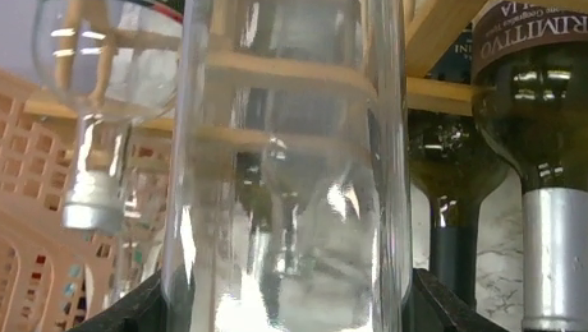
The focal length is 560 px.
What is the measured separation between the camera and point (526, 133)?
232 mm

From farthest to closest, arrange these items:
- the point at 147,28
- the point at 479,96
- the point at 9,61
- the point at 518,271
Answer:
the point at 9,61
the point at 518,271
the point at 147,28
the point at 479,96

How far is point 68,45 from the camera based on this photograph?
31.1 centimetres

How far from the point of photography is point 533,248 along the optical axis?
223mm

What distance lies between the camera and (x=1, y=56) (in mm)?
774

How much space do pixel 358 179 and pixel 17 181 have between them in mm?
422

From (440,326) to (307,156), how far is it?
57 millimetres

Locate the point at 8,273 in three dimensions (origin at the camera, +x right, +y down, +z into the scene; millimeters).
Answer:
(-362, 138, 708)

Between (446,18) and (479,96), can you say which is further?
(479,96)

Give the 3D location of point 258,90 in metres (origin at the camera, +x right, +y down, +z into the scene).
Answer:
(-0.009, -0.019, 0.145)

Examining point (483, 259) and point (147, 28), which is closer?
point (147, 28)

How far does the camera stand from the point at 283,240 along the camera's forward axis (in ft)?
0.43

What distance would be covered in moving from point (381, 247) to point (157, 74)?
21.9 cm

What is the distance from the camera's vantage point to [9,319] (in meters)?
0.63

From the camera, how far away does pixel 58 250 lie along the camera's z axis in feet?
1.92

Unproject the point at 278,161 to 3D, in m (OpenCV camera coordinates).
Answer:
(-0.004, -0.001, 0.138)

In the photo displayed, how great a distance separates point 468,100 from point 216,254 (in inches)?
7.64

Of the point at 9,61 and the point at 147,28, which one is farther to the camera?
the point at 9,61

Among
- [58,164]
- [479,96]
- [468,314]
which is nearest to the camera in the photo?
[468,314]

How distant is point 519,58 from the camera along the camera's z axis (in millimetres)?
228

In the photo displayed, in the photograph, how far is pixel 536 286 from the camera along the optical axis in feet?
0.71

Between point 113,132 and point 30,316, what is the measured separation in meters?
0.43

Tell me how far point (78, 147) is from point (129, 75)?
0.05 meters
